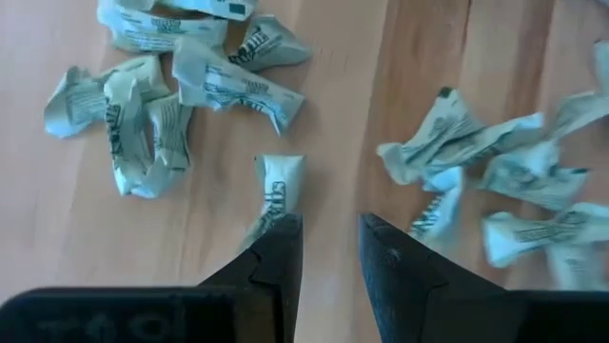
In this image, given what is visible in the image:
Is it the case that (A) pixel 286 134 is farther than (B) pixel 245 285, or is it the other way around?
(A) pixel 286 134

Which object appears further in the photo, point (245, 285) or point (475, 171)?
point (475, 171)

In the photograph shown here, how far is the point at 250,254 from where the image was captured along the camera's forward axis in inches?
2.83

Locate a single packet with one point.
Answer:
[269,218]

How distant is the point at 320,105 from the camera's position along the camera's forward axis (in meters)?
0.156

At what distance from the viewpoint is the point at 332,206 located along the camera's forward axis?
15.5 centimetres

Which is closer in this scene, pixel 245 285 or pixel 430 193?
pixel 245 285

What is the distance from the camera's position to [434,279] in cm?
6.2

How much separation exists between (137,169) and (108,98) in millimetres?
34

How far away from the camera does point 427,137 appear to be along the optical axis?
150 millimetres

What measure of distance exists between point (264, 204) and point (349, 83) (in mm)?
75

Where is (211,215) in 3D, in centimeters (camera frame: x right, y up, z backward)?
(-4.7, -2.0, -15.1)

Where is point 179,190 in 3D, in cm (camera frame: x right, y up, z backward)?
(-6.2, -0.7, -15.1)

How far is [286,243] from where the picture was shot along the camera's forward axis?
7.9cm

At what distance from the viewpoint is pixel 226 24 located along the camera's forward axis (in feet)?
0.475

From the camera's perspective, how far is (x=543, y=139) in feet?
0.503

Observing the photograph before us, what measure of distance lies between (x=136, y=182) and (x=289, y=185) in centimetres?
6.9

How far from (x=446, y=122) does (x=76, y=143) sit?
18.0 centimetres
